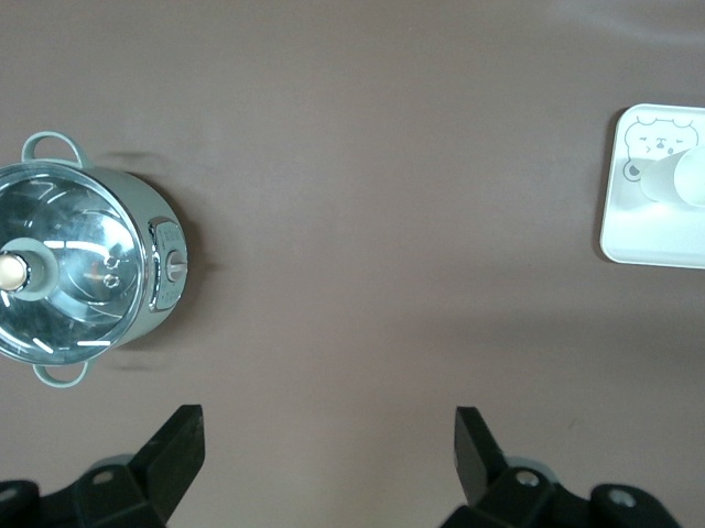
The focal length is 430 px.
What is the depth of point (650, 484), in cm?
66.1
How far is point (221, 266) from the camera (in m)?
0.630
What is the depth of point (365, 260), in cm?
62.5
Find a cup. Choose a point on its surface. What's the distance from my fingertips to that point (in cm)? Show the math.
Where the fingertips would meet: at (329, 429), depth: about 16.4 cm
Cup: at (674, 180), depth: about 51.9 cm
Ahead = object depth - fingertip depth = 51.9 - 16.4 = 35.5 cm
Right of the fingertips: about 40.1 cm
Down from the fingertips: about -17.0 cm
Straight-line distance = sqrt(ahead^2 + right^2 + down^2) = sqrt(35.5^2 + 40.1^2 + (-17.0)^2) = 56.2 cm
